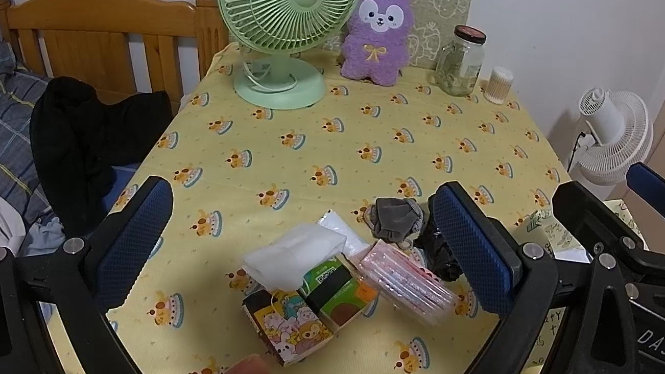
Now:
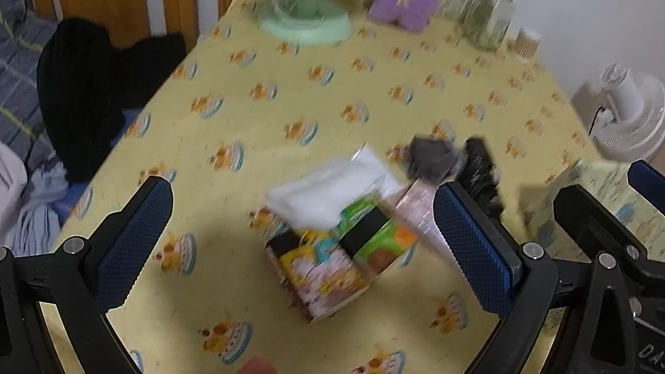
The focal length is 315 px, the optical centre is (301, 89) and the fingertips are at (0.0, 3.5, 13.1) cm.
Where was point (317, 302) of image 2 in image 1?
[287, 349]
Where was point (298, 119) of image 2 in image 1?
[271, 187]
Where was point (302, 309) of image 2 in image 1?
[275, 355]
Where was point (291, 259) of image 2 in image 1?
[264, 314]
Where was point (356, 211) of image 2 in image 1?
[321, 272]
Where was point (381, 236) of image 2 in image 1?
[343, 293]
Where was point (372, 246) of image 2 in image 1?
[335, 302]
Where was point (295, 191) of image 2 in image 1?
[268, 255]
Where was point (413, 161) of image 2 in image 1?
[377, 221]
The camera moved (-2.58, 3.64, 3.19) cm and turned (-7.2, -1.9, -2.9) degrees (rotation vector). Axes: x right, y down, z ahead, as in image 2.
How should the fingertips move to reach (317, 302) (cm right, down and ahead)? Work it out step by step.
In image 1: (287, 349)
Lens distortion: too large to triangulate
Depth by eye ≈ 18.5 cm
Right of the camera ≈ 1.1 cm
Down from the camera ≈ 15.0 cm
Offset = (right, down, depth) − fingertips = (1.1, 15.0, 18.5) − (0.0, 3.5, 13.1) = (1.1, 11.5, 5.4) cm
Between the fingers? no
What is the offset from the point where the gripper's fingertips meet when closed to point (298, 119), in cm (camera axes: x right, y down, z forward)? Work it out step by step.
In image 1: (271, 187)
Lens distortion: too large to triangulate
Depth by eye ≈ 36.3 cm
Right of the camera = (x − centre x) × depth / focal length = (298 − 301) × 36.3 / 315 = -0.3 cm
Down from the camera = (y − centre y) × depth / focal length = (119 − 89) × 36.3 / 315 = 3.5 cm
Offset = (right, down, depth) − fingertips = (-0.3, 3.5, 36.3) − (0.0, 3.5, 13.1) = (-0.3, 0.0, 23.2) cm
Between the fingers? no
